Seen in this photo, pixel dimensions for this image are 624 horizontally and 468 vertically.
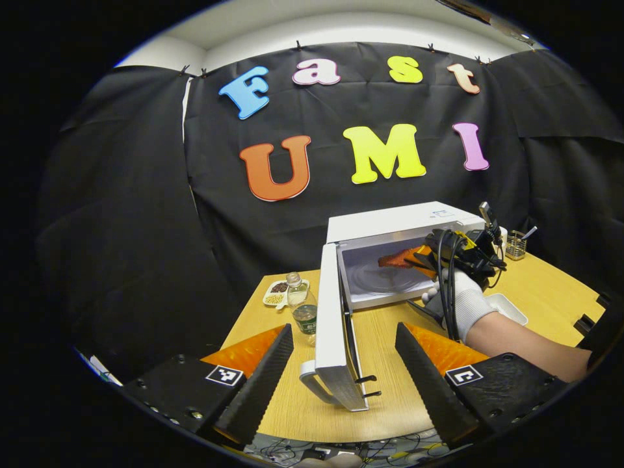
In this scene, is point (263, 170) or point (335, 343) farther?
point (263, 170)

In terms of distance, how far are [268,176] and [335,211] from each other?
0.331m

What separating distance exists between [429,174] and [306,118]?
0.626 metres

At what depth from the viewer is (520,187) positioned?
0.656m

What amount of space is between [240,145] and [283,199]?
0.348 metres

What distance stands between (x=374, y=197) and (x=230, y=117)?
0.798m

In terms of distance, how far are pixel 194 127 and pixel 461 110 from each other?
1.329 meters

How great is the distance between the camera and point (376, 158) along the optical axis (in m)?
0.817

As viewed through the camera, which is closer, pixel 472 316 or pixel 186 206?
pixel 472 316

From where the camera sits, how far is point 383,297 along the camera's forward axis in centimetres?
50.5

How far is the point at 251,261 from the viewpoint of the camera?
93.2cm

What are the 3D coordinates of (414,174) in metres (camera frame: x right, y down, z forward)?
(0.448, -0.309, 0.812)

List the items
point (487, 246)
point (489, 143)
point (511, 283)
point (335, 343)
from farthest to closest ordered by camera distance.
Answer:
point (489, 143) > point (511, 283) > point (487, 246) > point (335, 343)

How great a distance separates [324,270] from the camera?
0.333 metres

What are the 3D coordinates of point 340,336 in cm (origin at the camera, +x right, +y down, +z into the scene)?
(2.4, 11.4, 17.9)

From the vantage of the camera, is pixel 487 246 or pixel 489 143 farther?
pixel 489 143

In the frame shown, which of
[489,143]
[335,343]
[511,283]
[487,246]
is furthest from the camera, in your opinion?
[489,143]

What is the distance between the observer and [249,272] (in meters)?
0.931

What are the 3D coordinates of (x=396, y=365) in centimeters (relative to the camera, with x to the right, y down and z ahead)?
(15.6, 30.4, 31.3)

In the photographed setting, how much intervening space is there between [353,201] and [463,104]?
88.4 cm

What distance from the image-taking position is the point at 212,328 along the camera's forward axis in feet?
2.569

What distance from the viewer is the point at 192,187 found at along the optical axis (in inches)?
31.36

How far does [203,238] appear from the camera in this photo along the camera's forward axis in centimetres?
82.8
